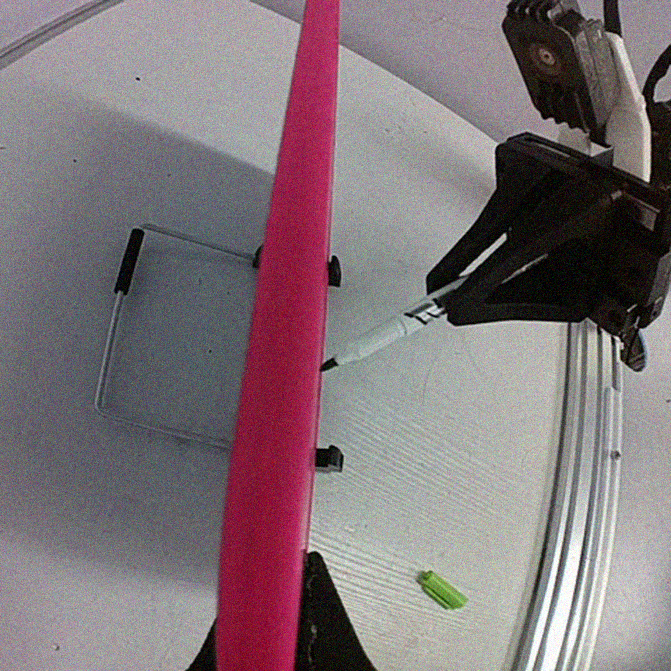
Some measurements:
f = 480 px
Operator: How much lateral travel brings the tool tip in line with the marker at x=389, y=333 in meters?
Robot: Right: 0.039 m.
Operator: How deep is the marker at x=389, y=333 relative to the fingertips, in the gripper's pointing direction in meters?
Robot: About 0.098 m.
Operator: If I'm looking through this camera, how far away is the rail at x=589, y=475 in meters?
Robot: About 0.395 m.
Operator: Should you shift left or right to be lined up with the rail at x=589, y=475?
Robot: Right.
